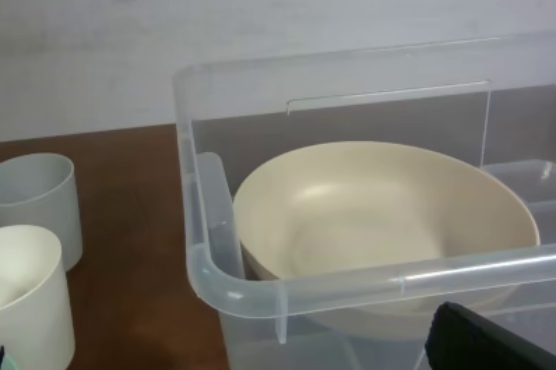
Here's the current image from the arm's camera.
Operator: Which side of the gripper, right or left, faces away from the cup in the camera image?
Robot: right
Operator: Splitting the image down the middle, would the right piece hold less or more of the cup than the left piece?
Robot: less
